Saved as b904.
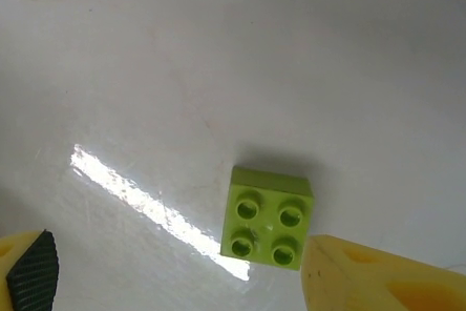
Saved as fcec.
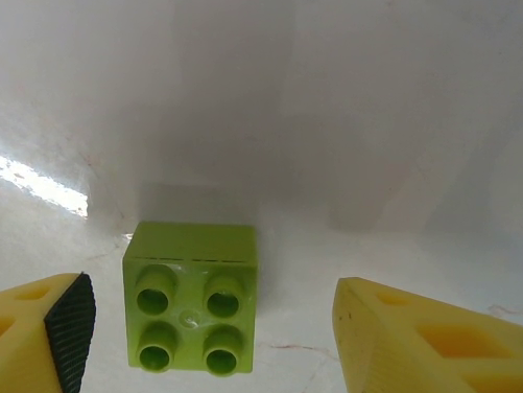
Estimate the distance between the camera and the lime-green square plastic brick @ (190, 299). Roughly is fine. The estimated depth of the lime-green square plastic brick @ (190, 299) from the camera is 10 cm.
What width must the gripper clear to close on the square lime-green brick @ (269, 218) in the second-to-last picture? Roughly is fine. The true width of the square lime-green brick @ (269, 218) in the second-to-last picture is 3 cm.
